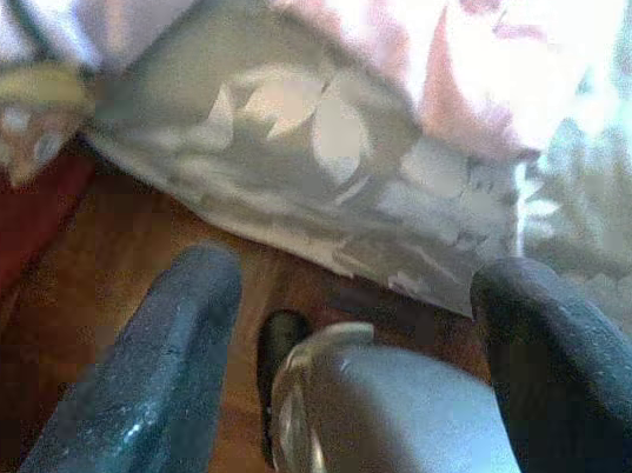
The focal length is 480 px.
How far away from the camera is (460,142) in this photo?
201mm

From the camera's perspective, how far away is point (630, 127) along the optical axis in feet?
0.709

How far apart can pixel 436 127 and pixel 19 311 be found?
59.9cm

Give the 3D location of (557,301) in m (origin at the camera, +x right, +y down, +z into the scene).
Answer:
(0.039, 0.011, 0.075)

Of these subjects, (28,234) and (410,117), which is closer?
(410,117)

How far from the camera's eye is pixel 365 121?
0.224 m

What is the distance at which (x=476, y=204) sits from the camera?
0.790 ft

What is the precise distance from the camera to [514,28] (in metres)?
0.184

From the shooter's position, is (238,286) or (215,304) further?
(238,286)

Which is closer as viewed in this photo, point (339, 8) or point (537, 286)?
point (537, 286)

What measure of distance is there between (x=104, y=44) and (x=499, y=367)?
190 mm

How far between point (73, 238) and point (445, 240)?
49.9 centimetres

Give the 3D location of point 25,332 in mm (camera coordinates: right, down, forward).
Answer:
(-368, 122, 596)

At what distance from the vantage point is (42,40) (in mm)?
184

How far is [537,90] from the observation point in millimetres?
184

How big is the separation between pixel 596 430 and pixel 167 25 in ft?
0.663

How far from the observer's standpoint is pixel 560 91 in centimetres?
18.5

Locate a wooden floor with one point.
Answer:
(120, 319)
